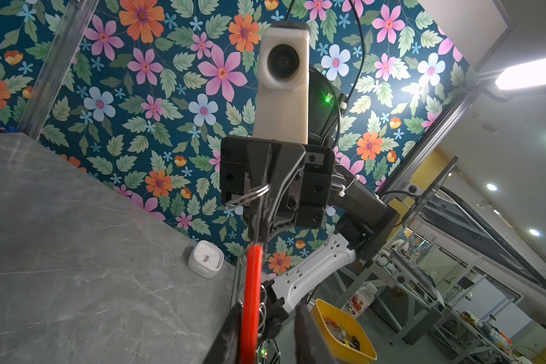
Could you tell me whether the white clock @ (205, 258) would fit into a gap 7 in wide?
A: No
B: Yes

B: Yes

